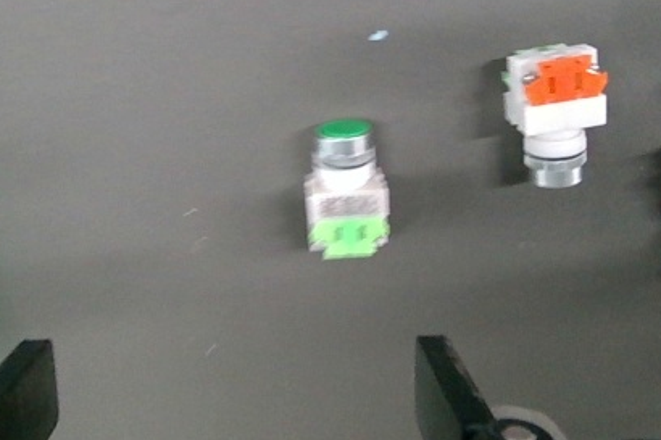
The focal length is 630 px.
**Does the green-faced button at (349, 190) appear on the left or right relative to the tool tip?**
My answer: right.

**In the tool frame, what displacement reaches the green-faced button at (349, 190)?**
Move 0.044 metres to the right, 0.028 metres up and 0.136 metres forward.

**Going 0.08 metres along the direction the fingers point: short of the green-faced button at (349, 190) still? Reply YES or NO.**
YES

